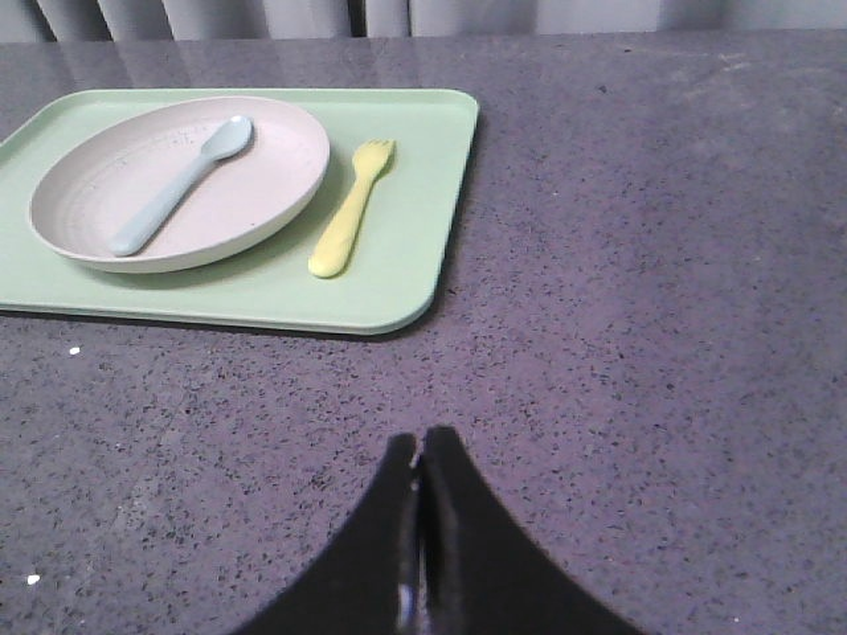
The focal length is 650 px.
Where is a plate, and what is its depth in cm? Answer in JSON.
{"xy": [257, 191], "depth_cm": 45.5}
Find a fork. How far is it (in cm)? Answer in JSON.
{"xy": [334, 248], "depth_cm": 39.6}
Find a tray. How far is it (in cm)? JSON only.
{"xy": [262, 287], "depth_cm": 38.3}
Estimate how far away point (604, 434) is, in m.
0.291
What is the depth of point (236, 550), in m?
0.268
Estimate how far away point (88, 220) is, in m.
0.439
